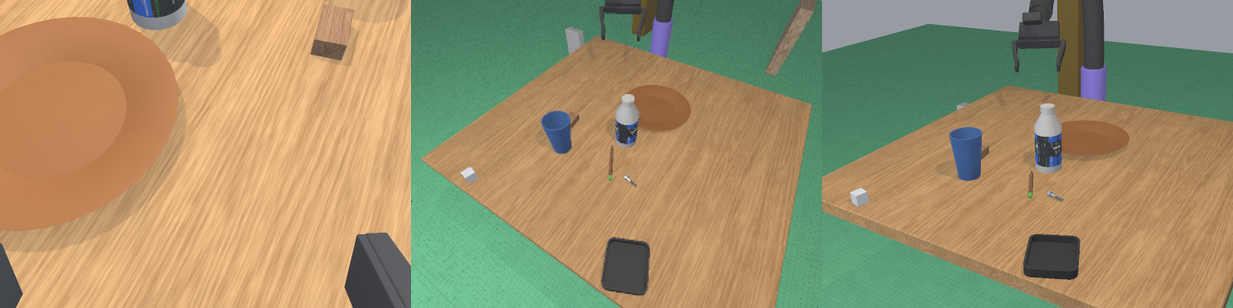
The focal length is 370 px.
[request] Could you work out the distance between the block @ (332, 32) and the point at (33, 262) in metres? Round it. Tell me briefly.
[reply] My estimate is 0.30 m.
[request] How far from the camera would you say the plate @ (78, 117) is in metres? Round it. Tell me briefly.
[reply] Looks like 0.31 m.
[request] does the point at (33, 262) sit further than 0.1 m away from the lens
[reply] Yes
